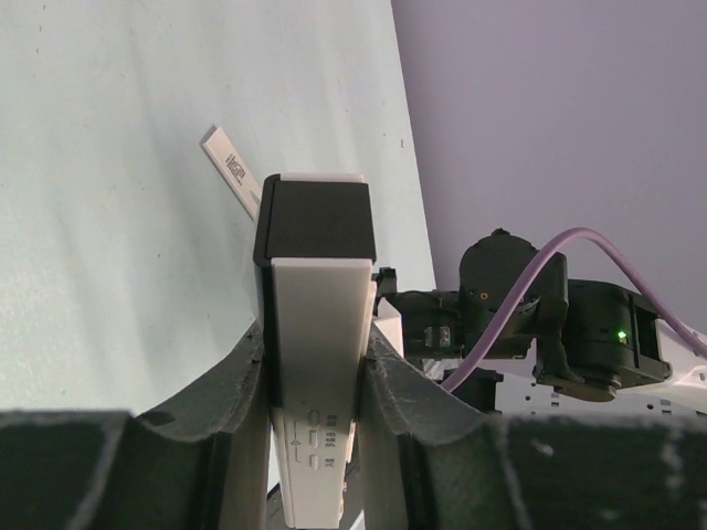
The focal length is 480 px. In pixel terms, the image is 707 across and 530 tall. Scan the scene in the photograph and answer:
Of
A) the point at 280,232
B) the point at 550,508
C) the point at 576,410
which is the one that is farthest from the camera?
the point at 576,410

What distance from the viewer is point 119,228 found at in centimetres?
31.7

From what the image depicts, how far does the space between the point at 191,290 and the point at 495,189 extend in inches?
24.98

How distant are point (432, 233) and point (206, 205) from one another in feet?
1.960

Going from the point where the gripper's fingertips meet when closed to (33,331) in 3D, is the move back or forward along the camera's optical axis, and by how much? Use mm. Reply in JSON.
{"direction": "forward", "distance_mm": 112}

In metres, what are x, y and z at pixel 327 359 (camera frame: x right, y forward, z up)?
(-0.006, 0.105, -0.021)

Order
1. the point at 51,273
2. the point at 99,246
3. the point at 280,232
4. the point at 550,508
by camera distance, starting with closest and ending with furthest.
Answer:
the point at 550,508 → the point at 280,232 → the point at 51,273 → the point at 99,246

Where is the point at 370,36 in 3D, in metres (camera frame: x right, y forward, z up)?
(0.025, 0.720, 0.345)

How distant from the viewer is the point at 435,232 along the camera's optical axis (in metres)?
0.919

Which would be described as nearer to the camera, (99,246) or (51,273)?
(51,273)

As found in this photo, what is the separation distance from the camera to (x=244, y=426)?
7.3cm

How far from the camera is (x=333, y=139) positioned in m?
0.592

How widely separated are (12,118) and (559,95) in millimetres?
766

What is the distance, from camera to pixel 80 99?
0.978 ft

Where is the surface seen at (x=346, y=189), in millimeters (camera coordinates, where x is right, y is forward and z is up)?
(-2, 99, 16)

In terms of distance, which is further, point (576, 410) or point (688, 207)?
point (688, 207)

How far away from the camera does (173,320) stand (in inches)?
13.84

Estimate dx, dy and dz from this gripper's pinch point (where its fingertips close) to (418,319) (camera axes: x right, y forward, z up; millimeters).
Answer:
(62, 235, -25)

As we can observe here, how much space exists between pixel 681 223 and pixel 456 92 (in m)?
0.410

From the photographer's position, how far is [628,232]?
2.573 feet

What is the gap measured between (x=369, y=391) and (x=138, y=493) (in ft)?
0.195

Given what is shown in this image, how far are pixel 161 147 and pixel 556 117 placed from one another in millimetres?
662

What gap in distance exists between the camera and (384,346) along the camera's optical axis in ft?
0.374

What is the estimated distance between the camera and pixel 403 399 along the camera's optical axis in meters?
0.083

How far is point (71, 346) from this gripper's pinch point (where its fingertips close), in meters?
0.212

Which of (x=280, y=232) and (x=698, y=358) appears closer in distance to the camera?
(x=280, y=232)

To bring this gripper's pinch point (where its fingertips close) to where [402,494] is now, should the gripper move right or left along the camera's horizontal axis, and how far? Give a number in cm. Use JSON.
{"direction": "right", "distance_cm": 1.7}
